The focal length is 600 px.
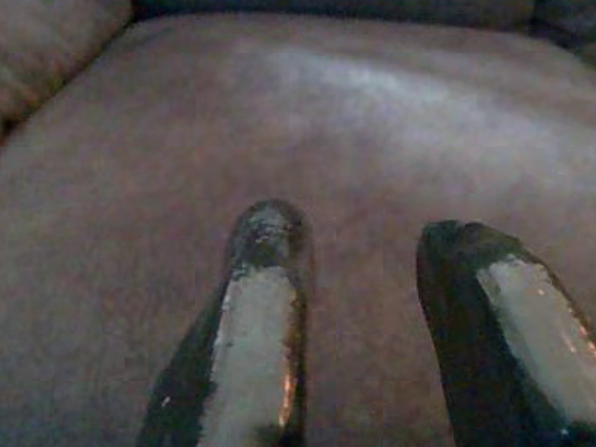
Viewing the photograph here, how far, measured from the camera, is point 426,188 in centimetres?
32.7

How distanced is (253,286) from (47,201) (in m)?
0.278

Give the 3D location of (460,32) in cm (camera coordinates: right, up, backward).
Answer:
(16.1, 18.9, -57.4)

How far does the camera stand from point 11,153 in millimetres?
350

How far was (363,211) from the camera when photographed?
0.312m

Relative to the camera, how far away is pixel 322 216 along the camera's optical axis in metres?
0.308

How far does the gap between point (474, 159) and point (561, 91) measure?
0.513ft

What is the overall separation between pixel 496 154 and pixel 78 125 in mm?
265

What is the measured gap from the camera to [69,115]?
386 mm

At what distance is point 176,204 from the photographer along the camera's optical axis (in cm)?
31.1

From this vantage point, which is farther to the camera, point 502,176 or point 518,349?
point 502,176

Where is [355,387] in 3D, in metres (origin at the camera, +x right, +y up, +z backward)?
(0.025, -0.072, -0.257)

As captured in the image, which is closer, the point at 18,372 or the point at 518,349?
the point at 518,349

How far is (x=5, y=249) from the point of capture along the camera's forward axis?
0.949 feet

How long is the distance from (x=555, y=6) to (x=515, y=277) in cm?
67.7

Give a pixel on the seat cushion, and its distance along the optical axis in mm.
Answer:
(378, 115), 382 mm

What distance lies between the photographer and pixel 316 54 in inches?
18.43

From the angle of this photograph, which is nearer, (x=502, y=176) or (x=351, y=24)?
(x=502, y=176)
